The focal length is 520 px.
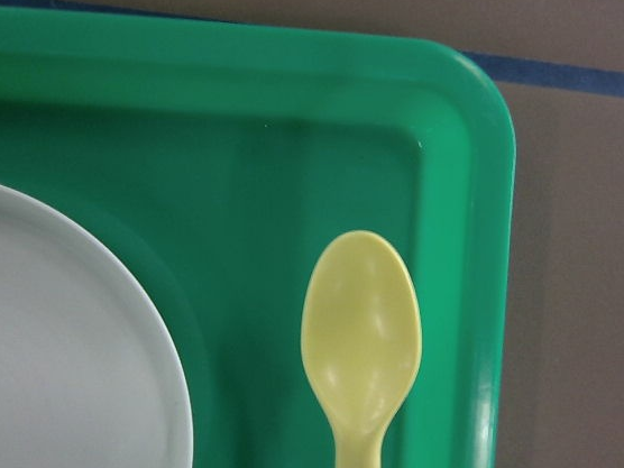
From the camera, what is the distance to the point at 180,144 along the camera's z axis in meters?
0.193

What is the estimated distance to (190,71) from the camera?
17.3 cm

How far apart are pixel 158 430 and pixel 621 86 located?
0.738 ft

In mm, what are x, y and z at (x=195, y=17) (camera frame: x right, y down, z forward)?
(-44, -81, 197)

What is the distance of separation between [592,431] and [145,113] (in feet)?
0.721

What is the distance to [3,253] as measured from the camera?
186mm

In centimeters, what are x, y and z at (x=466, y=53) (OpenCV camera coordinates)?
(6.0, -7.0, 20.3)

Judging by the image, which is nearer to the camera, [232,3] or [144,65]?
[144,65]

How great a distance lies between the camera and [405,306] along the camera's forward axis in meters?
0.152

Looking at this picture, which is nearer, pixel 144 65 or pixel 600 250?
pixel 144 65

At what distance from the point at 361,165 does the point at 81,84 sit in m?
0.103

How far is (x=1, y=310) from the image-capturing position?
0.621 ft

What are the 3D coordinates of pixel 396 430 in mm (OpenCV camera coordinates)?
(32, 75, 198)

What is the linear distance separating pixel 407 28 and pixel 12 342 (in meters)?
0.188

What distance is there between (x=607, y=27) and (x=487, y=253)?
0.355ft

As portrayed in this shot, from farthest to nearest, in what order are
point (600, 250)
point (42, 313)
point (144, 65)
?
point (600, 250)
point (42, 313)
point (144, 65)

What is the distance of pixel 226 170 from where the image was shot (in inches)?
7.67

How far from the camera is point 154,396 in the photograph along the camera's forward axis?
7.54 inches

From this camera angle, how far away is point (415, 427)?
19.6cm

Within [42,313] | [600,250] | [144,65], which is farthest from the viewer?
[600,250]

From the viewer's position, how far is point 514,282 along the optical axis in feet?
0.688

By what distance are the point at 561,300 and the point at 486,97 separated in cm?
9.2
